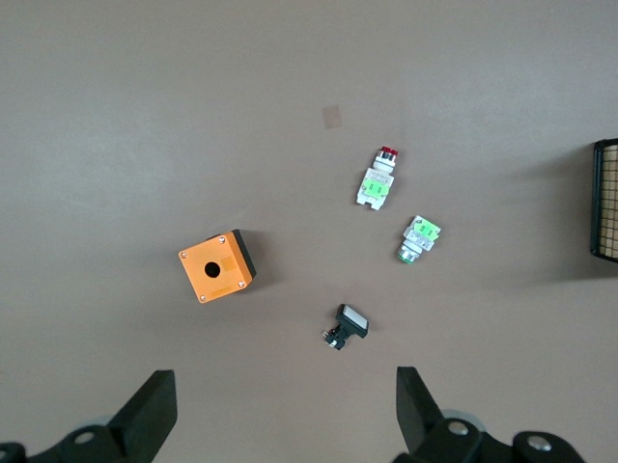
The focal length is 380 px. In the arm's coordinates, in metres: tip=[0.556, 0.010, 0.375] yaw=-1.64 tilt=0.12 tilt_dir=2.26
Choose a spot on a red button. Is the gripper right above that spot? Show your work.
Red button: at (378, 178)
Going straight down, the gripper lands at: (328, 233)
Error right in the image ≈ 0.069 m
Error up in the image ≈ 0.077 m
Image right, in the arm's axes = (cos(yaw), sin(yaw)) = (cos(-1.64), sin(-1.64)) = (-0.069, -0.998)
Image up, in the arm's axes = (-sin(yaw), cos(yaw)) = (0.998, -0.069)
Move = error right × image right + error up × image up = 0.069 × (-0.069, -0.998) + 0.077 × (0.998, -0.069) = (0.072, -0.074) m
Target = tip + move = (0.556, 0.010) + (0.072, -0.074) = (0.628, -0.064) m
Distance to move = √(0.072² + (-0.074)²) = 0.103 m
Lined up (within 0.02 m)? 0.103 ≥ 0.02, so no
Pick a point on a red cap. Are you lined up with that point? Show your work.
Red cap: at (387, 155)
Going straight down, the gripper lands at: (328, 233)
Error right in the image ≈ 0.082 m
Error up in the image ≈ 0.107 m
Image right, in the arm's axes = (cos(yaw), sin(yaw)) = (cos(-1.64), sin(-1.64)) = (-0.069, -0.998)
Image up, in the arm's axes = (-sin(yaw), cos(yaw)) = (0.998, -0.069)
Move = error right × image right + error up × image up = 0.082 × (-0.069, -0.998) + 0.107 × (0.998, -0.069) = (0.101, -0.089) m
Target = tip + move = (0.556, 0.010) + (0.101, -0.089) = (0.657, -0.079) m
Distance to move = √(0.101² + (-0.089)²) = 0.135 m
Lined up (within 0.02 m)? 0.135 ≥ 0.02, so no
